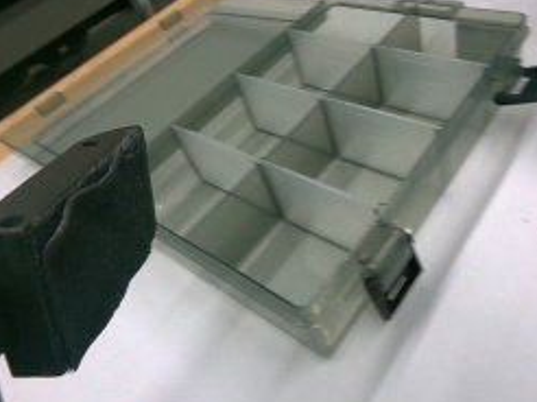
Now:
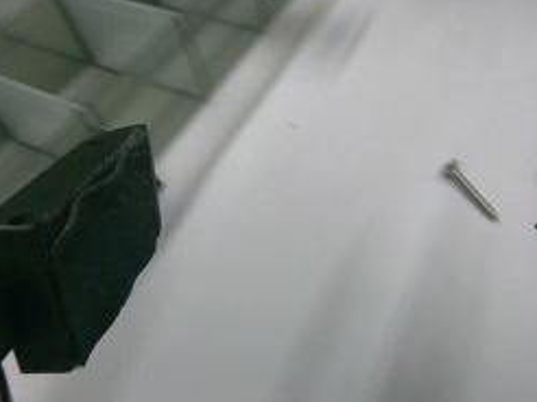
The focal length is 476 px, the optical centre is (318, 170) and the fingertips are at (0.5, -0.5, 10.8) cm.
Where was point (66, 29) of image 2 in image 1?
[325, 132]
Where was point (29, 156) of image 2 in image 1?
[294, 233]
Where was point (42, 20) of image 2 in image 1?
[311, 125]
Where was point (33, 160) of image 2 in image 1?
[297, 238]
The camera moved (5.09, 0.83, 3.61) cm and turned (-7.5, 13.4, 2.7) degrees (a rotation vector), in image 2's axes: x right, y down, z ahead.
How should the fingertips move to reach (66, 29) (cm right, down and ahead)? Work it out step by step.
In image 1: (325, 132)
Lens distortion: small
With the camera's turn undone = (325, 132) rotated by (7.5, -13.4, -2.7) degrees = (207, 69)
Disparity in x = 207 - 66 = 141 px
Pixels from centre = 207 - 318 = -111 px
Depth = (focal length · move right - pixels from centre · move ahead) / disparity = (476 · 5.09 - (-111) · 3.61) / 141 = (2422.84 - (-400.71)) / 141 = 2823.55 / 141 = 20.0 cm
Right of the camera = (x - centre x) · depth / focal length = (66 - 318) · 20.0 / 476 = -10.6 cm
Down from the camera = (y - centre y) · depth / focal length = (29 - 170) · 20.0 / 476 = -5.9 cm
Offset = (right, down, depth) - fingertips = (-10.6, -5.9, 20.0) - (0.5, -0.5, 10.8) = (-11.1, -5.4, 9.2) cm
Is that point where the fingertips would close? no
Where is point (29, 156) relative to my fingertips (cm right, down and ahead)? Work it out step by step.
In image 1: (294, 233)
Lens distortion: small
With the camera's turn undone = (294, 233) rotated by (7.5, -13.4, -2.7) degrees = (181, 175)
Disparity in x = 181 - 29 = 152 px
Pixels from centre = 181 - 318 = -137 px
Depth = (focal length · move right - pixels from centre · move ahead) / disparity = (476 · 5.09 - (-137) · 3.61) / 152 = (2422.84 - (-494.57)) / 152 = 2917.41 / 152 = 19.2 cm
Right of the camera = (x - centre x) · depth / focal length = (29 - 318) · 19.2 / 476 = -11.7 cm
Down from the camera = (y - centre y) · depth / focal length = (156 - 170) · 19.2 / 476 = -0.6 cm
Offset = (right, down, depth) - fingertips = (-11.7, -0.6, 19.2) - (0.5, -0.5, 10.8) = (-12.2, -0.1, 8.4) cm
Is that point where the fingertips would close? no
